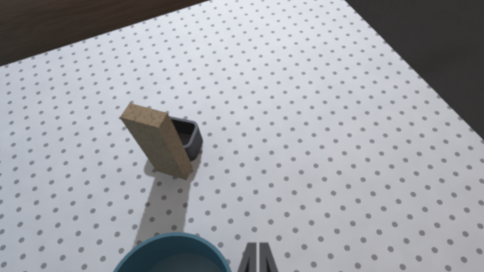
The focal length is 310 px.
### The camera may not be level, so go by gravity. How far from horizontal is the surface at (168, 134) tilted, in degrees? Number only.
90

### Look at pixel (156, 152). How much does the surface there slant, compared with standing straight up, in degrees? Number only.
0

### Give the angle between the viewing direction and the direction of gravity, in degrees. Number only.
35

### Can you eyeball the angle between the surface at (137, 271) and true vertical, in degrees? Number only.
11

